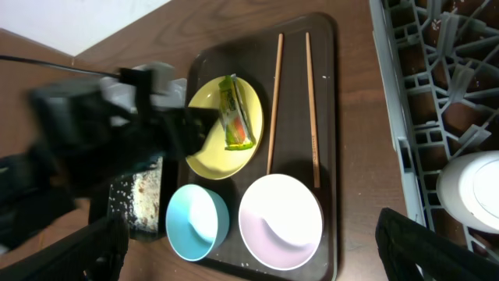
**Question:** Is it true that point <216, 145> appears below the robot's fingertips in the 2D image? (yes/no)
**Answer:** No.

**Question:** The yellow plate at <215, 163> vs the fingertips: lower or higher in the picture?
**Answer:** Higher.

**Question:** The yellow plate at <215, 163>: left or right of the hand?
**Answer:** left

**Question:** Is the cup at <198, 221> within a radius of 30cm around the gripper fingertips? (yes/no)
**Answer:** No.

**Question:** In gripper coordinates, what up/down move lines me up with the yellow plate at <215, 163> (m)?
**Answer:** down: 0.158

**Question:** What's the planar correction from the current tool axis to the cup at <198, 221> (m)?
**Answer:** left: 0.090 and down: 0.252

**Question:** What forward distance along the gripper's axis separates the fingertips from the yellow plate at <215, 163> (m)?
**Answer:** 0.325

